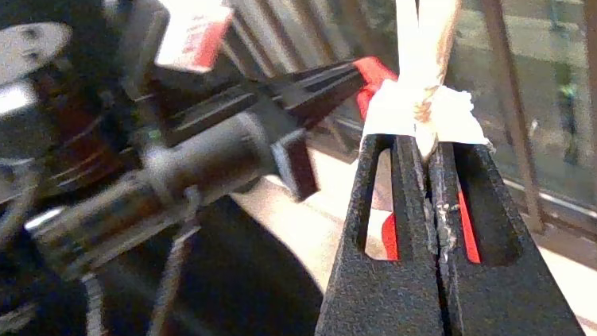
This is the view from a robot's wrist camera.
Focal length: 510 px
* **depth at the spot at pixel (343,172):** 127.9 cm
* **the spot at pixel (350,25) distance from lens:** 90.6 cm
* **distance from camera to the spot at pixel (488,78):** 74.4 cm
